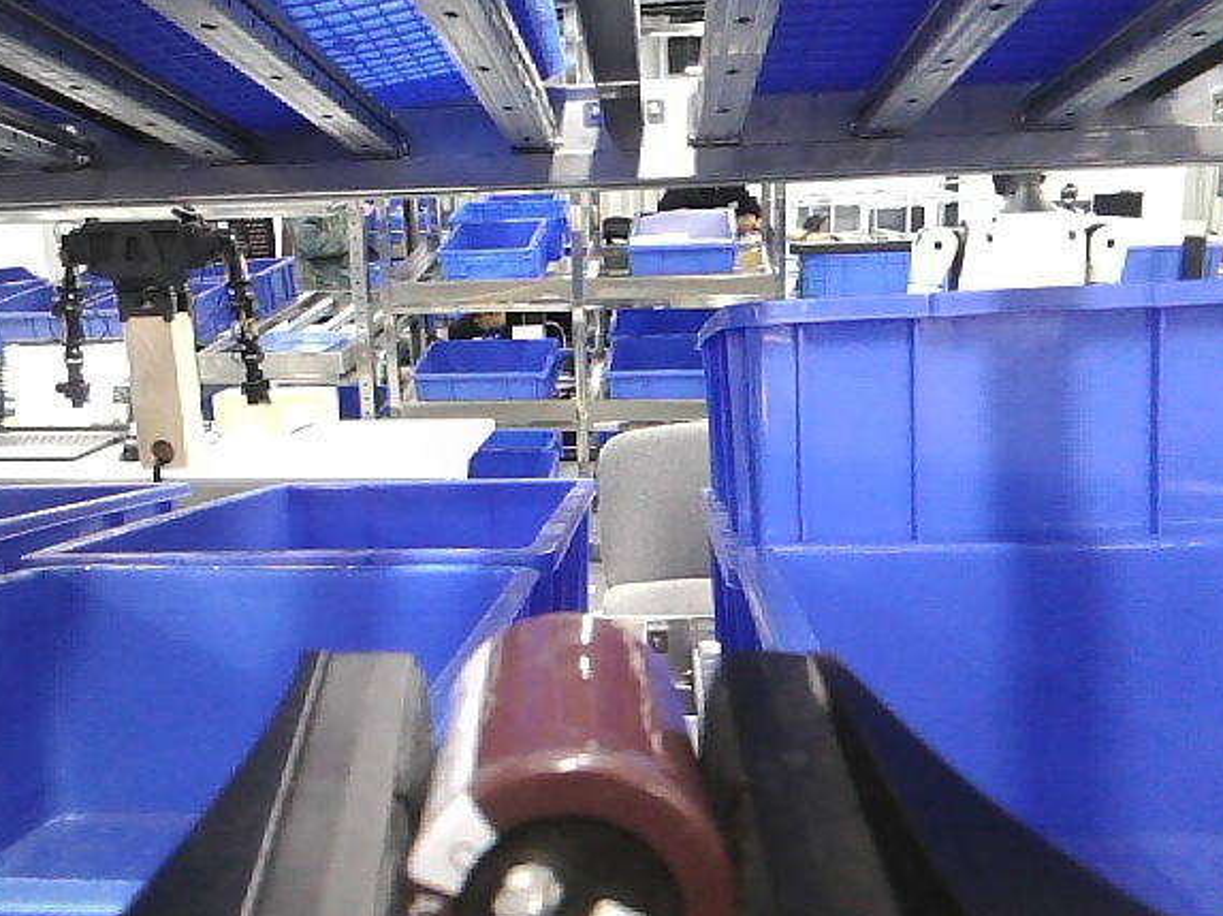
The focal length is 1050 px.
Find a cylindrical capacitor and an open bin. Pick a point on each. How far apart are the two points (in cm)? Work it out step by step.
Cylindrical capacitor: at (570, 786), depth ≈ 8.9 cm
Open bin: at (161, 688), depth ≈ 63.9 cm
Gap across the image ≈ 27.1 cm
Depth gap = 63.9 − 8.9 = 55.0 cm
Distance = √(gap across the image² + depth gap²) = √(27.1² + 55.0²) = 61.3 cm
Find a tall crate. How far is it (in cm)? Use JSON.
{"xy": [974, 413], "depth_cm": 58.1}
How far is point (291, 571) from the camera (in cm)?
62.5
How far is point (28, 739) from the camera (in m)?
0.62
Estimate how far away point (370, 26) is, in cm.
72.4
